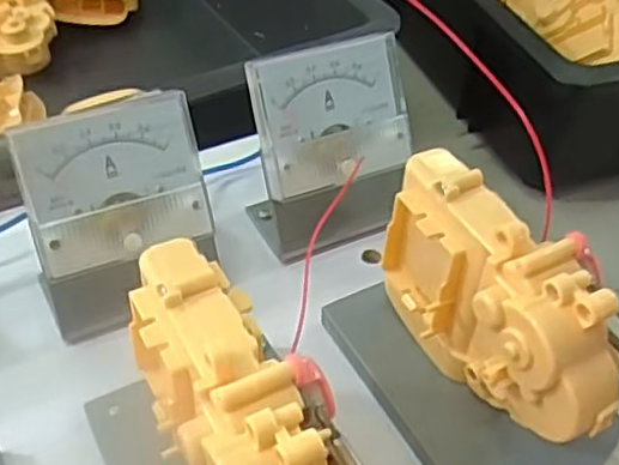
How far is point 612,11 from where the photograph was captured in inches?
17.32

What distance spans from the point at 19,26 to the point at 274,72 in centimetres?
27.4

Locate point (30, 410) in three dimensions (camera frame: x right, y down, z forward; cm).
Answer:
(-9.9, 6.3, 27.6)

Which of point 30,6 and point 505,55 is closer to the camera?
point 505,55

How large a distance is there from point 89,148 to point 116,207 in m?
0.024

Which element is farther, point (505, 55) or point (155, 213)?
point (505, 55)

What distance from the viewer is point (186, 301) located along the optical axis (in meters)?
0.214

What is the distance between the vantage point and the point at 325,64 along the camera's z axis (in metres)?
0.312

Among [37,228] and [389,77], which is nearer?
[37,228]

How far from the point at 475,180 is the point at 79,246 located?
14.1 cm

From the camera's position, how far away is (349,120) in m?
0.321

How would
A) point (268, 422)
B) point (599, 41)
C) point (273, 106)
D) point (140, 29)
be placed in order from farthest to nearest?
1. point (140, 29)
2. point (599, 41)
3. point (273, 106)
4. point (268, 422)

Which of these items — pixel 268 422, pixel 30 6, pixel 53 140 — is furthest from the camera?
pixel 30 6

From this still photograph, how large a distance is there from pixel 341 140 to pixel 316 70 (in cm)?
3.1

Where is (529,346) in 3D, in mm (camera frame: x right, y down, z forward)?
(63, 33, 220)

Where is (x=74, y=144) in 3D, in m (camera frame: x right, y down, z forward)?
(-0.084, -0.031, 0.275)

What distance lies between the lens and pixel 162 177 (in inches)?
11.44

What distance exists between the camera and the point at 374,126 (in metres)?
0.326

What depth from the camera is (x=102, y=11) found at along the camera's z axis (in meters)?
0.561

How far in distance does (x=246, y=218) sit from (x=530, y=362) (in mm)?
162

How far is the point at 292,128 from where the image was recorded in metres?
0.310

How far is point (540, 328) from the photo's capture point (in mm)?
216
